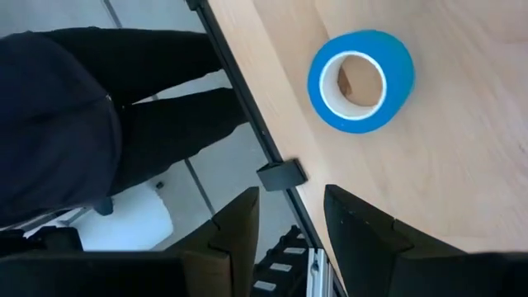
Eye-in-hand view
(1) Is the roll at 371,44 on the gripper's right or left side?
Solution: Right.
(2) What's the depth to the roll at 371,44?
Solution: 144 mm.
(3) How far should the fingers shift up or down, in the wrist frame, to be in line with the roll at 371,44?
Solution: Up 59 mm.
